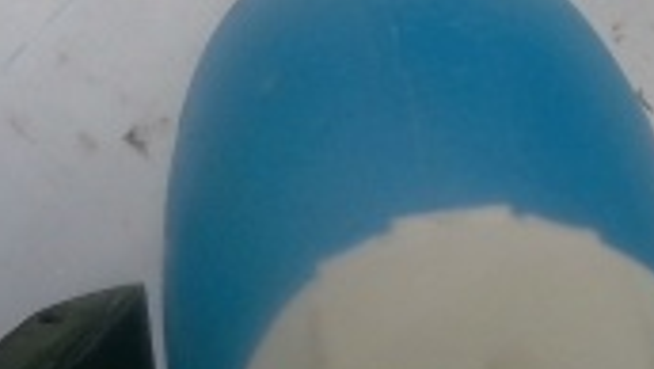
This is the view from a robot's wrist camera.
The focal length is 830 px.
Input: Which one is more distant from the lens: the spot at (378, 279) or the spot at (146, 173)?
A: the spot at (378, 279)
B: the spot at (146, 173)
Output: B
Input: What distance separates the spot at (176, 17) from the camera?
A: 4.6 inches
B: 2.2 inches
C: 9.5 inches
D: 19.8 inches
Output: C
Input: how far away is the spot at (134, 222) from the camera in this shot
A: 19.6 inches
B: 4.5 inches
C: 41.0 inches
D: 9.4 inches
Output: D
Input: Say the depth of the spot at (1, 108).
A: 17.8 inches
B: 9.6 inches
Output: B
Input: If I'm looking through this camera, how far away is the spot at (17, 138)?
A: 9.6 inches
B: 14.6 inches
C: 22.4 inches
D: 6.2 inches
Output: A
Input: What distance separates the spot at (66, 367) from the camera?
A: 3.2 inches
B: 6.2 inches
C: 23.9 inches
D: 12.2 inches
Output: A
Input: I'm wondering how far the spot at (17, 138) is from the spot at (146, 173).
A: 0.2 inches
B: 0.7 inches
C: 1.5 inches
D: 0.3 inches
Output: C
